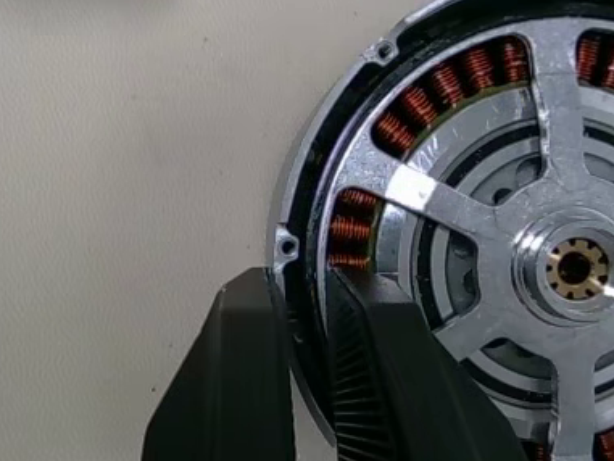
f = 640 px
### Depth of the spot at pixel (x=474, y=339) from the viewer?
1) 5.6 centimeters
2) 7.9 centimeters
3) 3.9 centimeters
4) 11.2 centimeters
4) 11.2 centimeters

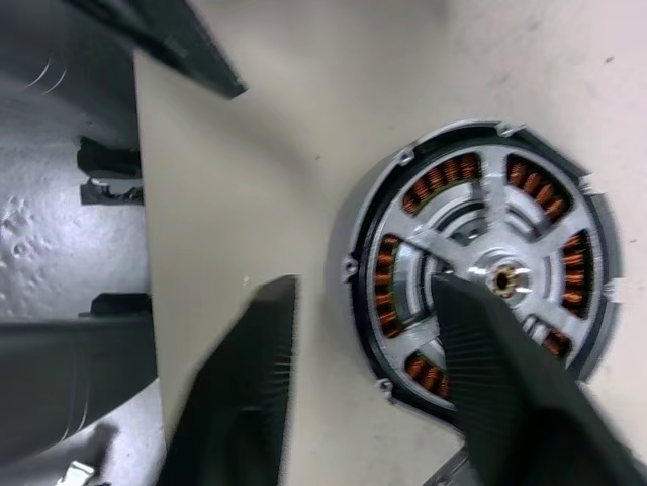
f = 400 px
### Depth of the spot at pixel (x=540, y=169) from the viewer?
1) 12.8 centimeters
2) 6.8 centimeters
1) 12.8 centimeters

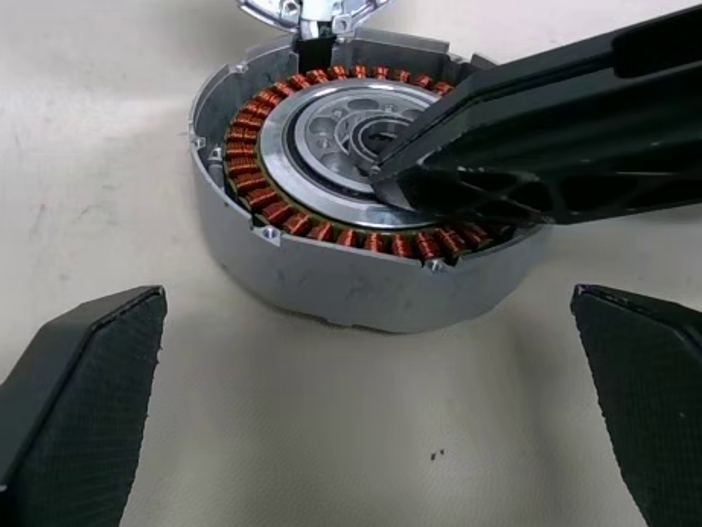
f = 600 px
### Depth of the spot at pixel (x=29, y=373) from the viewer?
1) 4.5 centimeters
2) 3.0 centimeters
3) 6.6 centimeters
3) 6.6 centimeters

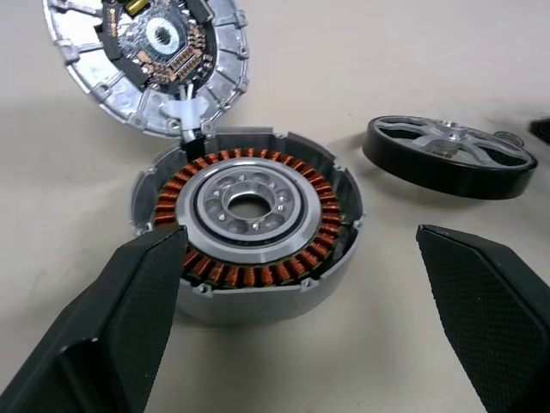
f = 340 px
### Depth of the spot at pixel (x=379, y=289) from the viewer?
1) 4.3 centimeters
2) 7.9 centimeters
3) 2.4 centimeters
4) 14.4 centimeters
4) 14.4 centimeters

